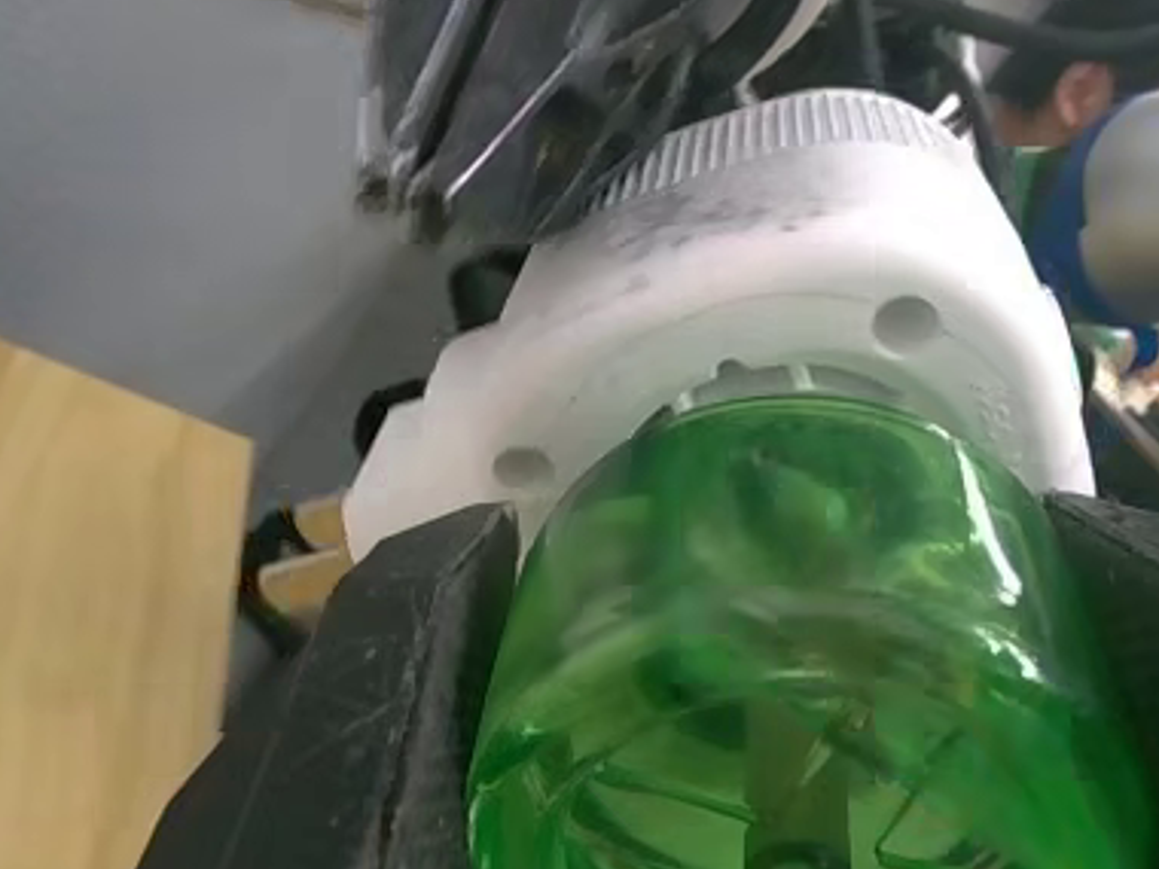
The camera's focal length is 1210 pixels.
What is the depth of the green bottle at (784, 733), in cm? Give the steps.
True size ≈ 4.0 cm
Endpoints: (480, 733), (1117, 733)
Size in the image = 1117 - 480 = 637 px
Depth = focal length * true size / size in the image = 1210 * 4.0 / 637 = 7.6 cm
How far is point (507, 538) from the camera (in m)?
0.09
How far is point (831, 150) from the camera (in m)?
0.11
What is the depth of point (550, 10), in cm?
11.1
